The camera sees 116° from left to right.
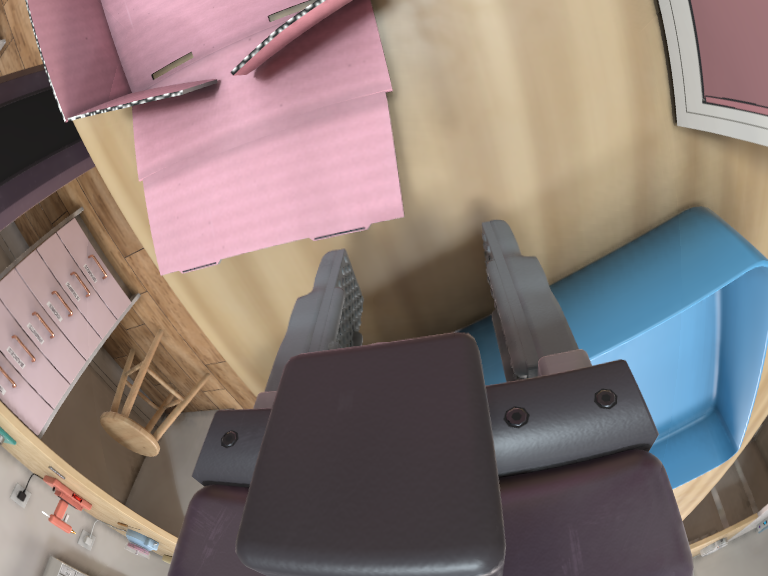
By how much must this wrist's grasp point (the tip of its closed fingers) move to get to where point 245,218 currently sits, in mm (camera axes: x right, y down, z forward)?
(-78, -21, 7)

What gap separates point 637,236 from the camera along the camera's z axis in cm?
20.0

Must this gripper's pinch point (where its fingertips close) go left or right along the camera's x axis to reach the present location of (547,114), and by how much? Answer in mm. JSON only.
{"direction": "right", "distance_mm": 68}

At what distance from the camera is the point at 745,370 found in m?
0.199

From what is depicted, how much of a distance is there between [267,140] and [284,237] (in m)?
0.046

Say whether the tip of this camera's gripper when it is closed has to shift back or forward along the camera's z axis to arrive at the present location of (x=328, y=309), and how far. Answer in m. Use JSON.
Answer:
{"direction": "back", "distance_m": 0.034}

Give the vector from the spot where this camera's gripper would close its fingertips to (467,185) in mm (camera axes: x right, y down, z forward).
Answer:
(30, -44, 36)

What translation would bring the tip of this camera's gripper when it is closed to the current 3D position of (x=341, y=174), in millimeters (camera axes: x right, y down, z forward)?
(-32, -37, -4)

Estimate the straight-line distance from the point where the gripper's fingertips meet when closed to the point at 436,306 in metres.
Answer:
0.091

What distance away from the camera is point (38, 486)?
996 mm

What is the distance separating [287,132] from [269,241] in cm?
5.0

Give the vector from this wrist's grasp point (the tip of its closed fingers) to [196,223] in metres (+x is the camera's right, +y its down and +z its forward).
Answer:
(-0.107, -0.021, 0.012)

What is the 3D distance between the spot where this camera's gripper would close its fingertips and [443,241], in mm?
63

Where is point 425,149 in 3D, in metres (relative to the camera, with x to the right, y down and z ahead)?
(0.021, -0.071, 0.183)

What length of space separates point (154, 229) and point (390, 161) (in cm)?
12.9

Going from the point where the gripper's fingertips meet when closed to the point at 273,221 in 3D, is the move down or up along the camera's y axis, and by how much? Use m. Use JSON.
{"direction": "up", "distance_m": 0.019}

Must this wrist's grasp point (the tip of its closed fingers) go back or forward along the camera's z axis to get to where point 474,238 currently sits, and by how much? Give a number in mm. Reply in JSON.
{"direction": "forward", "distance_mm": 55}

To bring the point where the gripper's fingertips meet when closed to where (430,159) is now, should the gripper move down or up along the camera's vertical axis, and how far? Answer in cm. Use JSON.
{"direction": "up", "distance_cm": 5.6}

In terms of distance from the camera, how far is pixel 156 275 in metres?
1.289

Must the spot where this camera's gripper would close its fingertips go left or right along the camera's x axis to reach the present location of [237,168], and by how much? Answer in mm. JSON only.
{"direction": "left", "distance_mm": 83}
